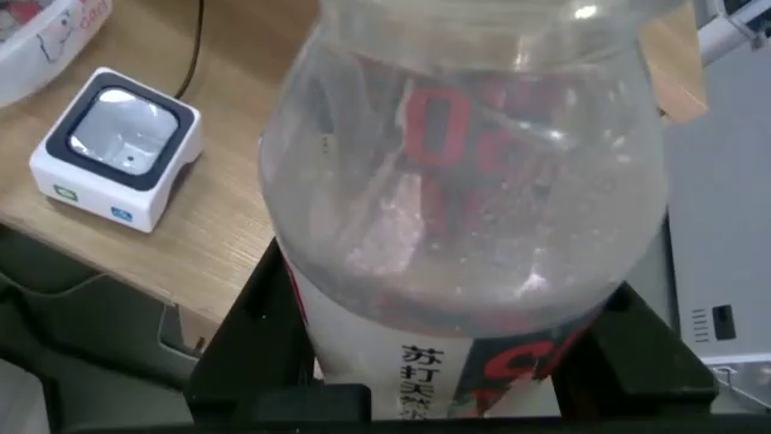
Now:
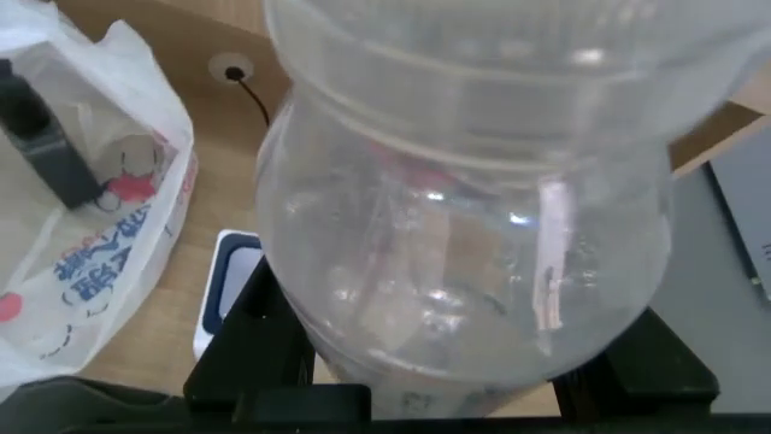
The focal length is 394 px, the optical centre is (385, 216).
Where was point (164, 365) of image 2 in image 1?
[4, 189]
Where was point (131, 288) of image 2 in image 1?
out of view
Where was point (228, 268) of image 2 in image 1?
[94, 104]
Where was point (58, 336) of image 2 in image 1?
out of view
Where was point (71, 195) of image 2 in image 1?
out of view
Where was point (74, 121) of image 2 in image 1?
out of view
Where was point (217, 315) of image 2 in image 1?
[65, 142]
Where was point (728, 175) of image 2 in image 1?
[678, 231]
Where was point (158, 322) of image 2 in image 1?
[13, 146]
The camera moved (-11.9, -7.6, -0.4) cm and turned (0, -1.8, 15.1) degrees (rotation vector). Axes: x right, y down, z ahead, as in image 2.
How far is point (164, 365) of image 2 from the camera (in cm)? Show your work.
In image 1: (4, 189)
Lens distortion: small
With the camera's turn undone = (4, 189) rotated by (0, 1.8, -15.1) degrees = (33, 285)
Shift in x = 33 − 164 = -131 px
Pixels from centre = 33 − 385 = -352 px
Depth = (focal length × move right − pixels from centre × move ahead) / shift = (394 × (-11.9) − (-352) × (-0.4)) / (-131) = (-4688.6 − 140.8) / (-131) = -4829.4 / (-131) = 36.9 cm
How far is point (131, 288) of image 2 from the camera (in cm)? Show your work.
In image 1: out of view, so can't triangulate
Estimated depth ≈ 31.8 cm
